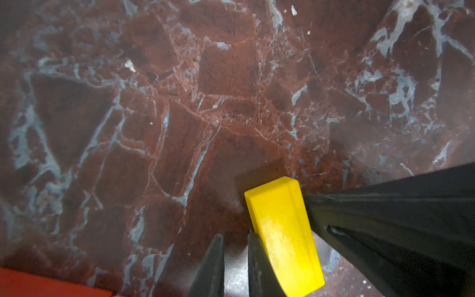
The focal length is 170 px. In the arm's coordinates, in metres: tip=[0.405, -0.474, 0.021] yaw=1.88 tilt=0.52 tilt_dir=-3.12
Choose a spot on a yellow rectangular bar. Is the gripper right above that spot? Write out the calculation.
Yellow rectangular bar: pixel (274, 201)
Where the gripper would land: (234, 237)
Gap right in the image: about 0.019 m
Gap up in the image: about 0.023 m
Image right, in the arm's axes = (cos(yaw), sin(yaw)) = (cos(1.88), sin(1.88)) = (-0.304, 0.953)
Image up, in the arm's axes = (-sin(yaw), cos(yaw)) = (-0.953, -0.304)
Move = gap right * image right + gap up * image up = 0.019 * (-0.304, 0.953) + 0.023 * (-0.953, -0.304) = (-0.028, 0.011) m
Target = tip + move = (0.405, -0.474) + (-0.028, 0.011) = (0.377, -0.463) m
Length of the move = sqrt((-0.028)^2 + 0.011^2) = 0.030 m
Lined up (within 0.02 m)? 0.030 >= 0.02, so no
